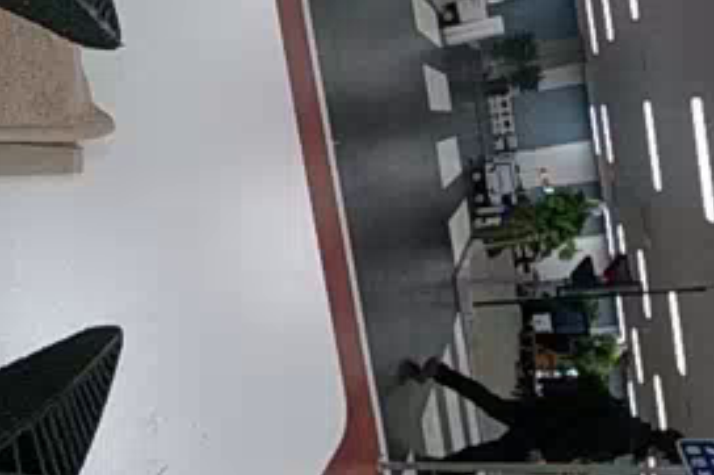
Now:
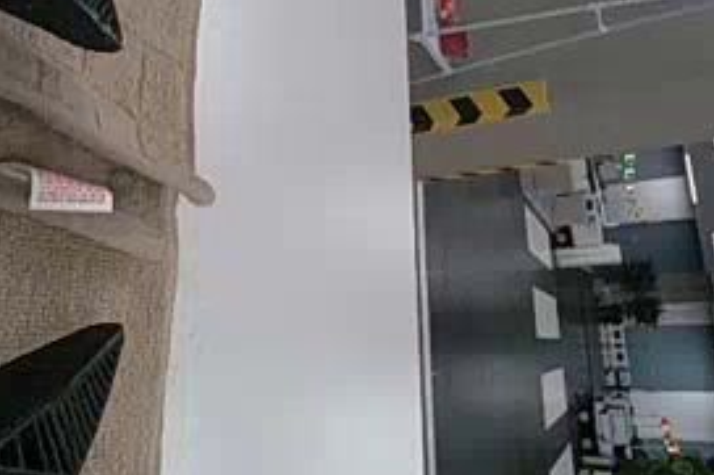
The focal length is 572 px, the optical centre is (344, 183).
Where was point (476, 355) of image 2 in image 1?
[374, 128]
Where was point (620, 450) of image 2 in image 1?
[507, 198]
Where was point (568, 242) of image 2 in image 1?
[454, 20]
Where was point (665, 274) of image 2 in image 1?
[544, 42]
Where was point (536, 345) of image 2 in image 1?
[430, 117]
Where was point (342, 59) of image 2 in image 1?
out of view
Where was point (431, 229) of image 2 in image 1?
[317, 10]
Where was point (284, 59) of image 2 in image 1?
out of view
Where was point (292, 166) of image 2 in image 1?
out of view
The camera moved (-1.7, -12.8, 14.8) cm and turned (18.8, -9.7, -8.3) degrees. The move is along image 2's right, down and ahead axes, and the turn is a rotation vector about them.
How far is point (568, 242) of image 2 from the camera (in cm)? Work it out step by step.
In image 1: (454, 20)
Lens distortion: small
Corrected for the turn = (454, 20) rotated by (-18.8, 9.7, 8.3) degrees = (563, 233)
Parallax in y = 233 - 242 = -9 px, too small to triangulate
Depth by eye ~ 855.7 cm
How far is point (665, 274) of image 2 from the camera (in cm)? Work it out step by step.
In image 1: (544, 42)
Lens distortion: small
Corrected for the turn = (544, 42) rotated by (-18.8, 9.7, 8.3) degrees = (662, 268)
Parallax in y = 268 - 274 = -6 px, too small to triangulate
Depth by eye ~ 1208.7 cm
